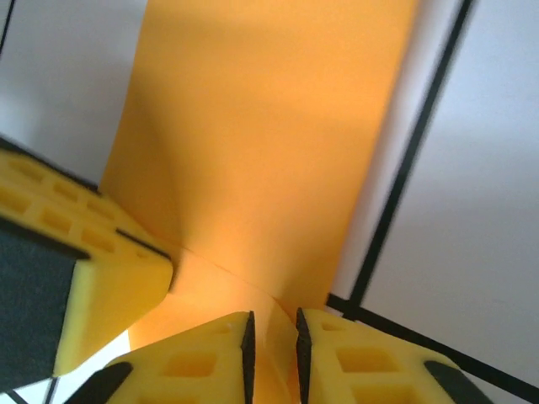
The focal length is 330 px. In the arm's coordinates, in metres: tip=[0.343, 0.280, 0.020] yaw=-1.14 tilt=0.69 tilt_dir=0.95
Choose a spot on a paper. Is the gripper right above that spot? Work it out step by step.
Paper: pixel (262, 126)
Spot straight below the gripper: (285, 322)
Offset right in the image: about -0.005 m
Offset up in the image: about 0.061 m
Image right, in the arm's axes = (cos(yaw), sin(yaw)) = (cos(-1.14), sin(-1.14)) = (0.418, -0.909)
Image up, in the arm's axes = (-sin(yaw), cos(yaw)) = (0.909, 0.418)
Move = offset right * image right + offset up * image up = -0.005 * (0.418, -0.909) + 0.061 * (0.909, 0.418) = (0.053, 0.030) m
Goal = tip + move = (0.343, 0.280) + (0.053, 0.030) = (0.396, 0.310) m
Distance to move = sqrt(0.053^2 + 0.030^2) = 0.061 m
Lined up (within 0.02 m)? 0.061 >= 0.02, so no
